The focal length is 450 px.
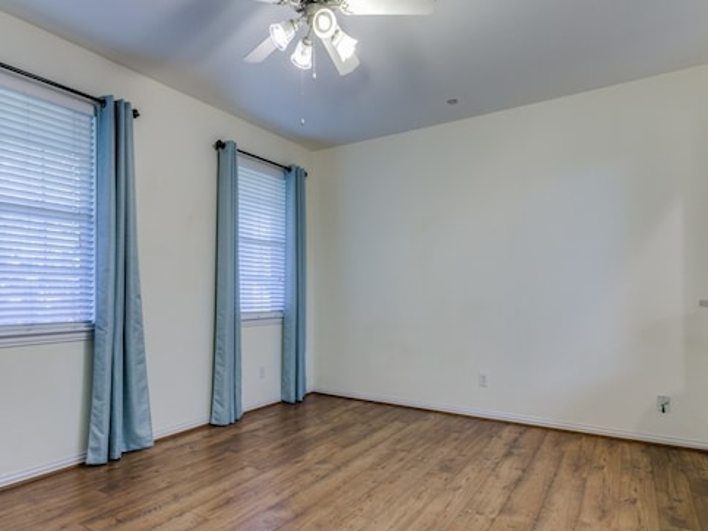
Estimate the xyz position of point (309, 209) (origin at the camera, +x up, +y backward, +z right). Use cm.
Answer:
(61, -505, -51)

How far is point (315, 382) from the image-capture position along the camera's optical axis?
16.4 ft

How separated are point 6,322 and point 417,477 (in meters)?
2.58

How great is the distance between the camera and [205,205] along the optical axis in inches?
148

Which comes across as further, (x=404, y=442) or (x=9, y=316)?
(x=404, y=442)

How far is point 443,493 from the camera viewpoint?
250cm

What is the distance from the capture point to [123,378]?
2.97 meters

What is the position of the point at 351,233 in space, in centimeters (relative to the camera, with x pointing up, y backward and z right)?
(33, -483, -3)

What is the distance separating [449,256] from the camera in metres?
4.23

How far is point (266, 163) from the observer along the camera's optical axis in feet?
14.5

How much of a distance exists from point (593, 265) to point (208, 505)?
3.20 metres

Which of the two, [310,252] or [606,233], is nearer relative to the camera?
[606,233]

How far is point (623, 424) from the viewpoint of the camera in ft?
11.2

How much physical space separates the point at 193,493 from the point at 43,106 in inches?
97.3

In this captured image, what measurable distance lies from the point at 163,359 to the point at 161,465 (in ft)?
2.71

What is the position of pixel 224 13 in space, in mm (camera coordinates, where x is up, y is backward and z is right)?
(1407, -2605, -733)

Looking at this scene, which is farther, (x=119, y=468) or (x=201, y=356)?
(x=201, y=356)

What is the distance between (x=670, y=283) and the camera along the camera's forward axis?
3314mm

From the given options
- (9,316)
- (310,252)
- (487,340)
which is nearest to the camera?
(9,316)

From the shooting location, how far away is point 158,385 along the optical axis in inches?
130

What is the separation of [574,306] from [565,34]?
196 cm

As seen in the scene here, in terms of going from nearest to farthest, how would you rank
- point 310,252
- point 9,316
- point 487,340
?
point 9,316 < point 487,340 < point 310,252

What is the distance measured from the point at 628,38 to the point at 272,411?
3916 mm
